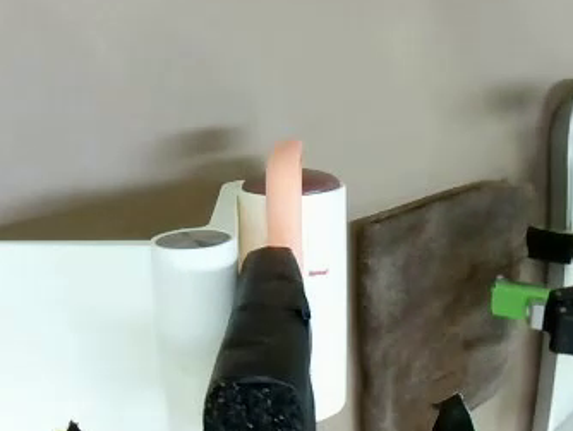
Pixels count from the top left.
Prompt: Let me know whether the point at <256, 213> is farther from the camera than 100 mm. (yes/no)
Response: yes

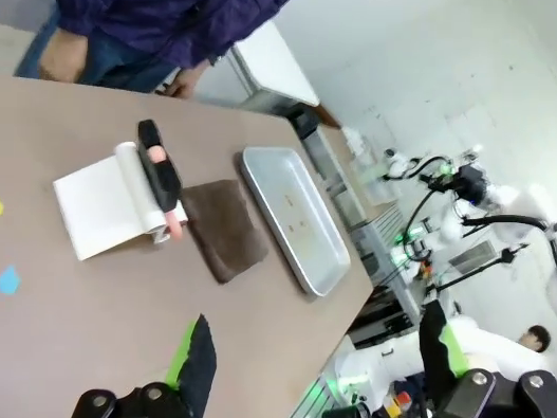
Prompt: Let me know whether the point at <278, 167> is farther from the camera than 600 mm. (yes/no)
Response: yes

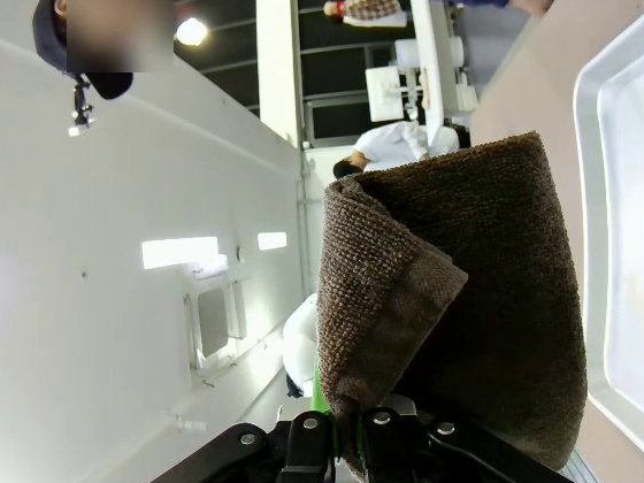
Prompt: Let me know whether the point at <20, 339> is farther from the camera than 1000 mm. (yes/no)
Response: yes

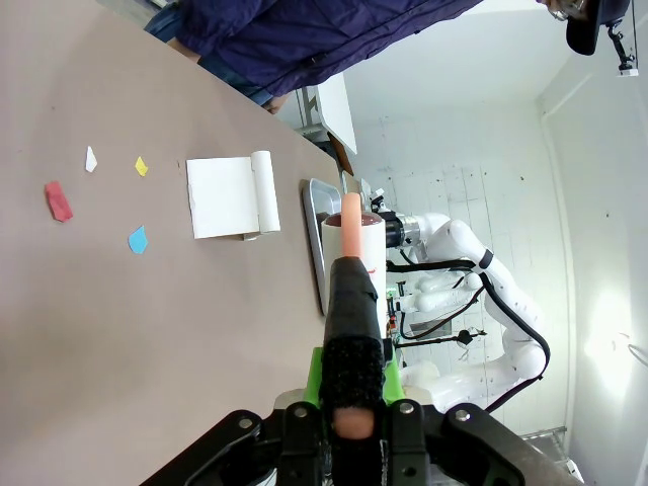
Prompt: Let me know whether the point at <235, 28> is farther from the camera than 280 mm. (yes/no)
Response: yes

